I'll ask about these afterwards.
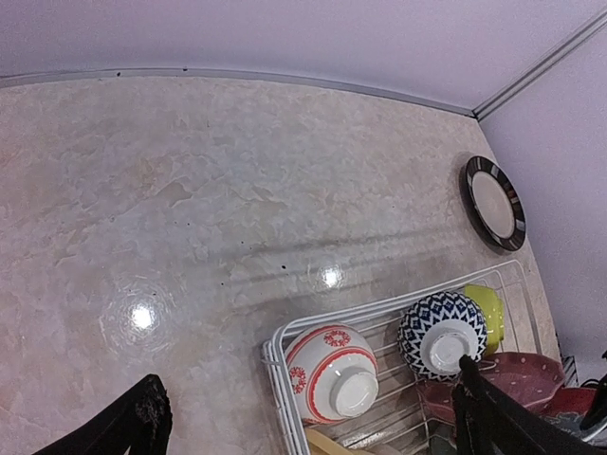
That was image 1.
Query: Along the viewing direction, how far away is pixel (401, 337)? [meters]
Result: 0.370 m
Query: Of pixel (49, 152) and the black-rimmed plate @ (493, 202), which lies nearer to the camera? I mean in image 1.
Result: Pixel (49, 152)
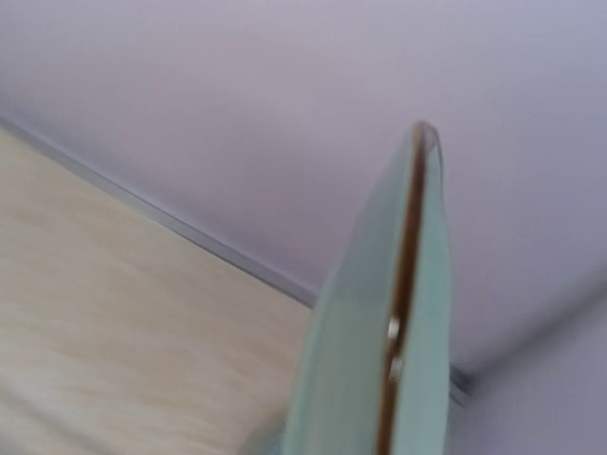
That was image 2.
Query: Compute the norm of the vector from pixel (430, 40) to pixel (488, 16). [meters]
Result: 0.061 m
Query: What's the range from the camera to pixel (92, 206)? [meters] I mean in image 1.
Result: 0.320 m
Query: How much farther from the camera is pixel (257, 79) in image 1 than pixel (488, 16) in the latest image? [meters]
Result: 0.070 m
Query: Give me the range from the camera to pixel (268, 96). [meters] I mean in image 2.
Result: 0.530 m
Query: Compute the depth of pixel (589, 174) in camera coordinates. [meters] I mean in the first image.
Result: 0.598 m
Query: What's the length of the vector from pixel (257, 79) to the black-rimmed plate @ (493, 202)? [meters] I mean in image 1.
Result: 0.562 m
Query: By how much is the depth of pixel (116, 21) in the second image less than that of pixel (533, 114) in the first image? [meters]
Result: 0.182 m
